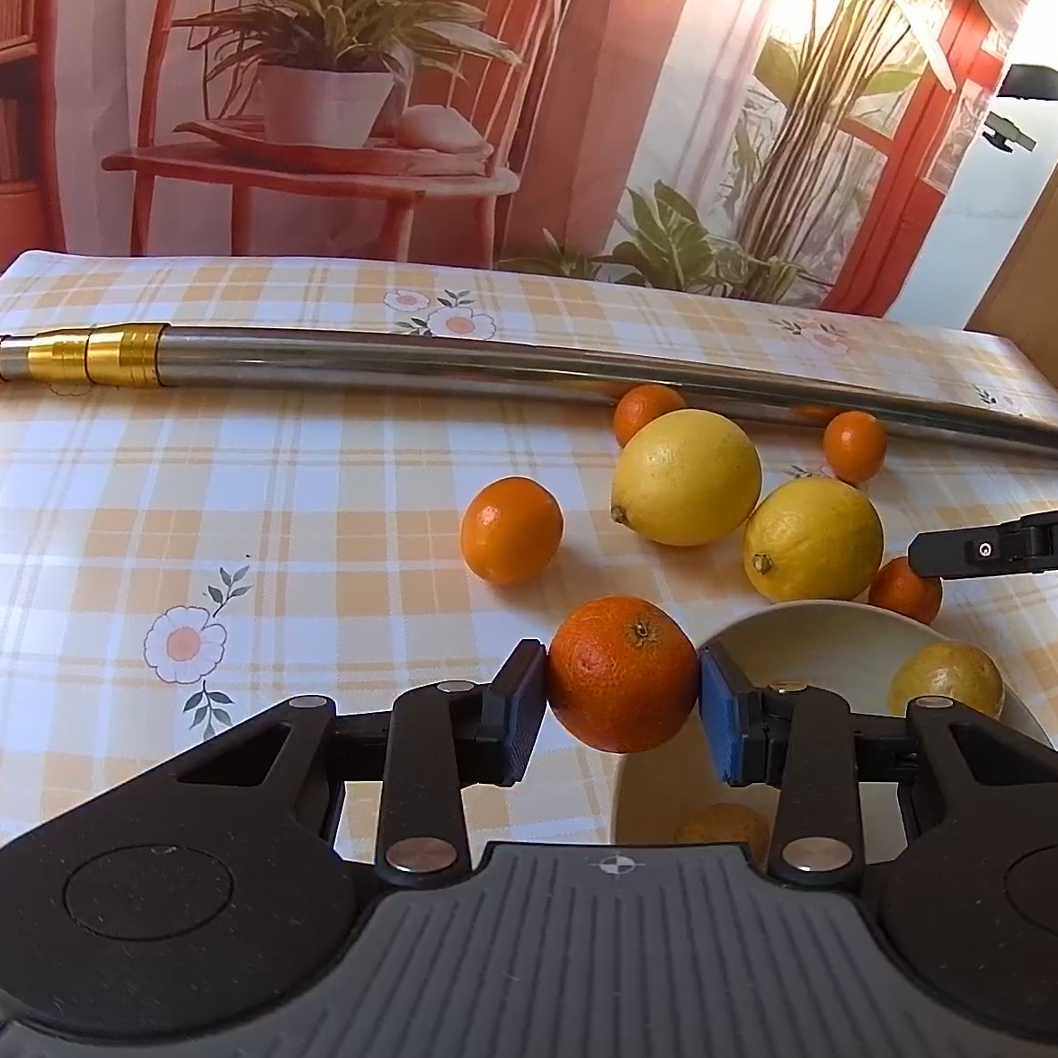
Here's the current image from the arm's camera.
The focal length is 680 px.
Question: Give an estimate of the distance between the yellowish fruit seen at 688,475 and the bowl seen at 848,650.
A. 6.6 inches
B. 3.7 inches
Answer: B

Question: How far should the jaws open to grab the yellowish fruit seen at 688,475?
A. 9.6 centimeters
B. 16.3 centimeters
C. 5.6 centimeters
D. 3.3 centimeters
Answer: C

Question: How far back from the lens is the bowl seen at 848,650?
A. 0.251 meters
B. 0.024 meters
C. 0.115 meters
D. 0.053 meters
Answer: A

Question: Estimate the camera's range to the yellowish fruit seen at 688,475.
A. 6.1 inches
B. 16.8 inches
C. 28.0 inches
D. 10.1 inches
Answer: D

